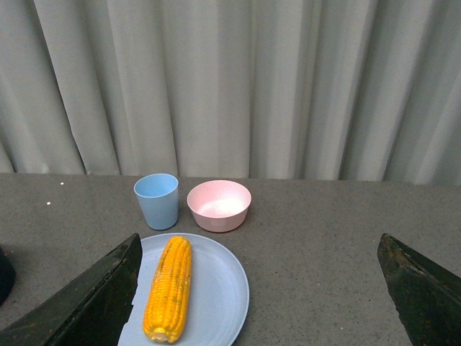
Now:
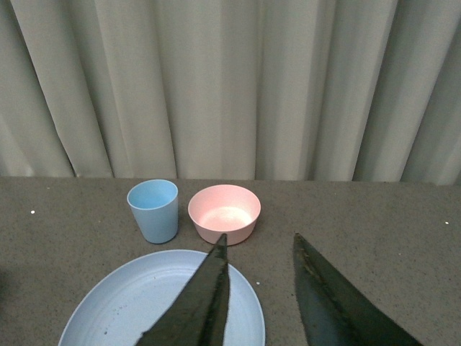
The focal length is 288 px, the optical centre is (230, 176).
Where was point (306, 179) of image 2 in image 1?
[295, 177]
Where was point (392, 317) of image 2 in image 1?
[361, 291]
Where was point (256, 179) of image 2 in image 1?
[250, 177]
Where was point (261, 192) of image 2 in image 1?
[253, 189]
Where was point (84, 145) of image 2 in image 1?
[95, 144]
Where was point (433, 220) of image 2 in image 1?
[408, 213]
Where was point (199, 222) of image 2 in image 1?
[196, 210]
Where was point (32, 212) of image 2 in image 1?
[48, 203]
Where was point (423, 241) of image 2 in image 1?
[396, 231]
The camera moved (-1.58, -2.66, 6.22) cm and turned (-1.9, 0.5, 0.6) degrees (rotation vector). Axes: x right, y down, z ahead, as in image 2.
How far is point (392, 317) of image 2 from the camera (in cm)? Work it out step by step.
Match in image 1: (361, 291)
Lens distortion: small
Without the rotation = (361, 291) rotated by (1.9, -0.5, -0.6) degrees = (358, 278)
Shift in y = 278 - 317 = -39 px
Pixels from centre = 278 - 176 = 102 px
Depth = (focal length * move down - pixels from centre * move ahead) / shift = (288 * (-2.66) - 102 * 6.22) / (-39) = (-766.08 - 634.44) / (-39) = -1400.52 / (-39) = 35.9 cm
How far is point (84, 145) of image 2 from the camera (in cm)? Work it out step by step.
Match in image 1: (95, 144)
Lens distortion: small
Without the rotation = (95, 144) rotated by (1.9, -0.5, -0.6) degrees = (91, 136)
Shift in y = 136 - 145 = -9 px, too small to triangulate
Depth by eye: about 58.4 cm
